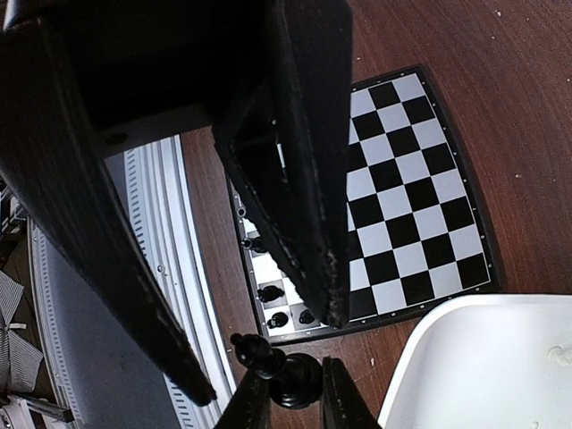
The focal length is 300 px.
Between the spot at pixel (249, 311) and the spot at pixel (454, 313), the one that comes first in depth is the spot at pixel (454, 313).
For the spot at pixel (96, 385) versus the spot at pixel (437, 39), the deeper object is the spot at pixel (96, 385).
Between the spot at pixel (307, 381) and the spot at pixel (508, 222), the one more in the foreground is the spot at pixel (307, 381).
The camera is separated from the spot at pixel (376, 107) by 33.1 cm.
The actual distance between the spot at pixel (249, 311) and the spot at pixel (508, 222) is close to 32.7 cm.
Between the spot at pixel (307, 381) and the spot at pixel (437, 39), the distance is 42.3 cm.
